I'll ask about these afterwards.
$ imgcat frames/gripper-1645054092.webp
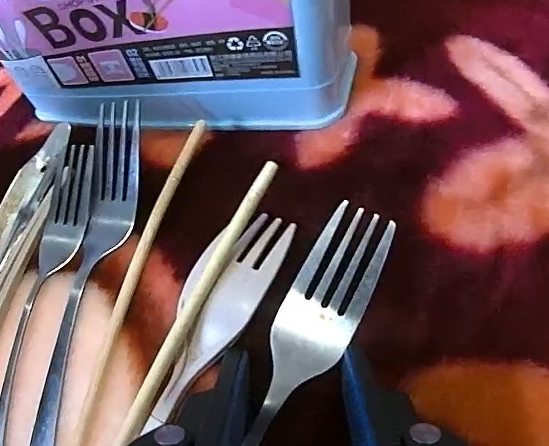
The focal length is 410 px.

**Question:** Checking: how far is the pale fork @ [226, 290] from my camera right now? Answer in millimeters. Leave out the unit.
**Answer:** 130

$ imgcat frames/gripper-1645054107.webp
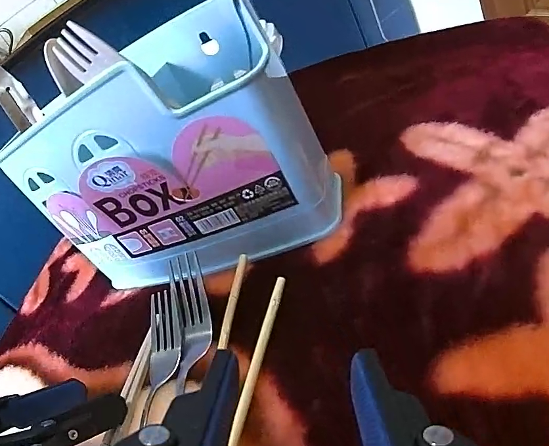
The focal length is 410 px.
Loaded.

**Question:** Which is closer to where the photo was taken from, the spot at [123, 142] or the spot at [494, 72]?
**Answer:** spot at [123, 142]

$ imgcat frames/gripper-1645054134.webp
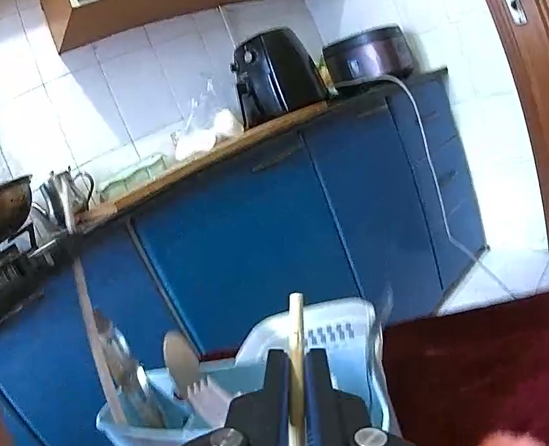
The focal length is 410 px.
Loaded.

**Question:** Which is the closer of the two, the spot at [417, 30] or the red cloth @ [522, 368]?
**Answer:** red cloth @ [522, 368]

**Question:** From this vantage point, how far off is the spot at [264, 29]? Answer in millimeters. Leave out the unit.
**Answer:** 1532

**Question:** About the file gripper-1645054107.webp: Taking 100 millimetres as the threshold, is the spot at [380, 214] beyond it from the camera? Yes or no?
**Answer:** Yes.

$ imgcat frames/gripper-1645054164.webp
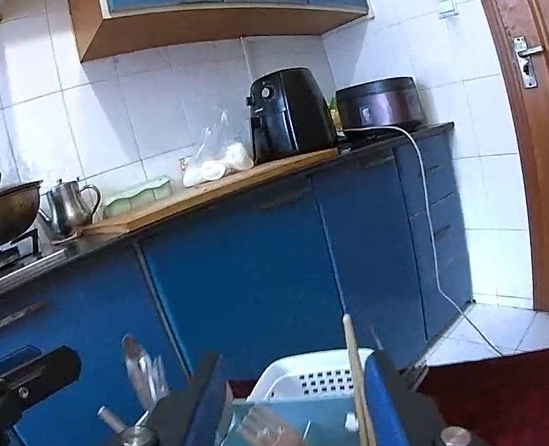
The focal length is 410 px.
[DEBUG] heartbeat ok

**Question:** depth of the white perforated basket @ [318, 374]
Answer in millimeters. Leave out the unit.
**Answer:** 404

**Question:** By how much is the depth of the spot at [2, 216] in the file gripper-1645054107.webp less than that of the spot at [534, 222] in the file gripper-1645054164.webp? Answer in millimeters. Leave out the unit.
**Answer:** 640

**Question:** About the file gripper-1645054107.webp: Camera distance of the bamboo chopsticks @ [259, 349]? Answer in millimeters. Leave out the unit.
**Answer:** 182

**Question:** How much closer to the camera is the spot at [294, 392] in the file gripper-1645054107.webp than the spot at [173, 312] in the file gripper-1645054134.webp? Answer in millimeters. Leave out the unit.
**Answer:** 611

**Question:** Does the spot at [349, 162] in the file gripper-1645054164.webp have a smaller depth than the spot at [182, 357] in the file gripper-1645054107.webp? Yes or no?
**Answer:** No.

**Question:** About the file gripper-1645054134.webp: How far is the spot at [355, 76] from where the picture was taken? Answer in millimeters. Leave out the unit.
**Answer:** 1348

